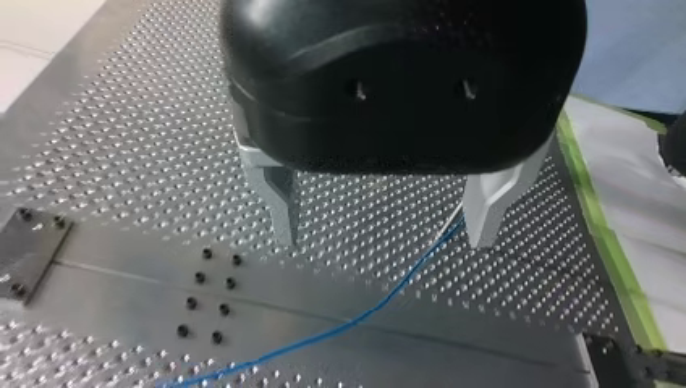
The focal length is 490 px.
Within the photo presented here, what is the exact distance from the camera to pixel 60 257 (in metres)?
0.454

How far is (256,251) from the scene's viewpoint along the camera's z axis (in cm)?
52.9

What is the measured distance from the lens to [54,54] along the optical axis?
0.646m

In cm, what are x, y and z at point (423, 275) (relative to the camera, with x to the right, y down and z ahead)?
(8.8, 7.9, 58.2)

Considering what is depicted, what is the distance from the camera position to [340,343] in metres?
0.486

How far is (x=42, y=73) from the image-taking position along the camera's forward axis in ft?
2.004

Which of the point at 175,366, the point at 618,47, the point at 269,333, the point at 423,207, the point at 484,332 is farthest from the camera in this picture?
the point at 618,47

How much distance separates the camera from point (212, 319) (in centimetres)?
46.1

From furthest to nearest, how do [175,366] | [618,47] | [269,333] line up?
[618,47], [269,333], [175,366]

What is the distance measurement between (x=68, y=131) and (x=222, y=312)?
0.947ft

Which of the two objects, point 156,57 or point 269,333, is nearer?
point 269,333

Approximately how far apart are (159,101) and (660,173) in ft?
3.001

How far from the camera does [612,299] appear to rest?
65.8 centimetres

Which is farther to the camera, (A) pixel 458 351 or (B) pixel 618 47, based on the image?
(B) pixel 618 47

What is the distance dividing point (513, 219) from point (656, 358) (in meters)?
0.244

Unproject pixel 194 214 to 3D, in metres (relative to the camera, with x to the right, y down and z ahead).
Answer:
(-0.168, 0.005, 0.539)

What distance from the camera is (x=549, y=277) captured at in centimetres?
65.0

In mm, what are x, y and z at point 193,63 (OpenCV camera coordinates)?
(-227, -213, 721)

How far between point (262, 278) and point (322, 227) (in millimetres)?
108

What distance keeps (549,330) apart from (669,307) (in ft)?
0.756

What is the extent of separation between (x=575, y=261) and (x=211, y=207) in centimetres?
49.6

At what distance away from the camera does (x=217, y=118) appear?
65.6 cm

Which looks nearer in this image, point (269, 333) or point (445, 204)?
point (269, 333)
